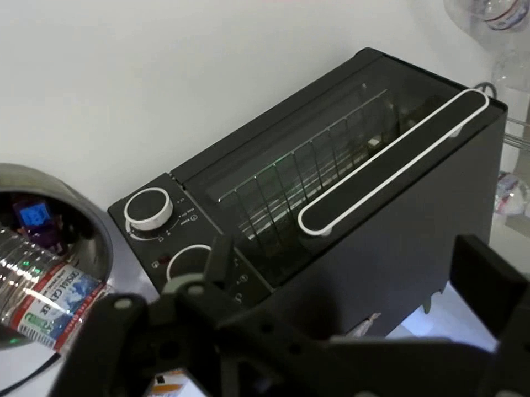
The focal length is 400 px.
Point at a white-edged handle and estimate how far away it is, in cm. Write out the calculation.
Position in the image: (392, 162)
Endpoints: (383, 149), (402, 173)
Apparent span = sqrt((402 - 383)**2 + (173 - 149)**2) = 31 px
Physical span ~ 2.7 cm
Distance from the camera = focal length * physical span / apparent span = 400 * 2.7 / 31 = 34.8 cm
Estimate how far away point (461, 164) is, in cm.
38.9
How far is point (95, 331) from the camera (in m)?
0.10
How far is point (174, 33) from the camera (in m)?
0.38
